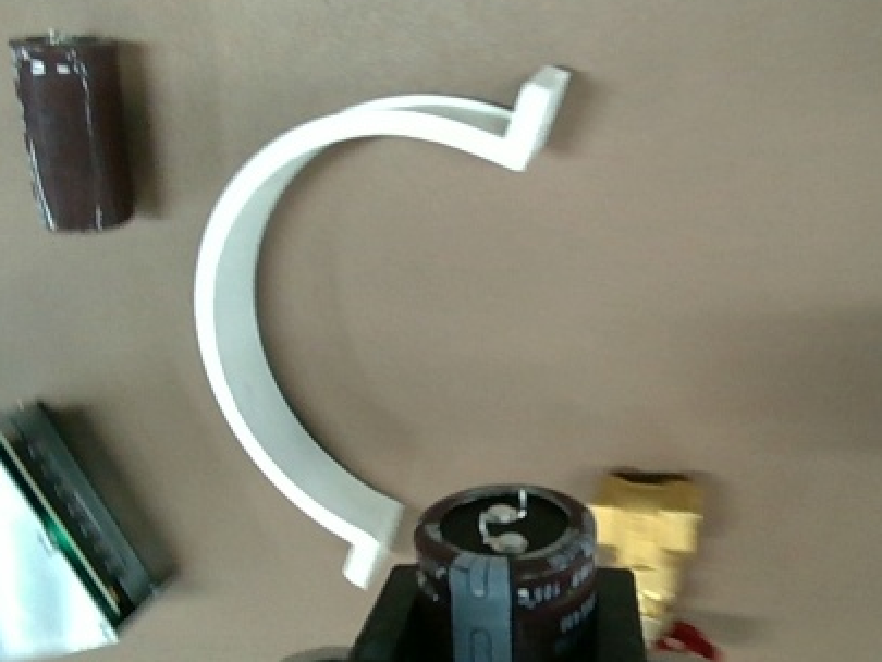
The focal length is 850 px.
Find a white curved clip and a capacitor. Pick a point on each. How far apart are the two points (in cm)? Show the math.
White curved clip: pixel (499, 136), depth ~ 23.8 cm
Capacitor: pixel (504, 554), depth ~ 13.3 cm
Offset across the image ~ 9.0 cm
Depth offset = 23.8 - 13.3 = 10.5 cm
Distance = sqrt(offset across the image**2 + depth offset**2) = sqrt(9.0**2 + 10.5**2) = 13.8 cm
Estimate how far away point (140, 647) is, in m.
0.393
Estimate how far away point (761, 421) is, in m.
0.278
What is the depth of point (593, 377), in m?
0.286
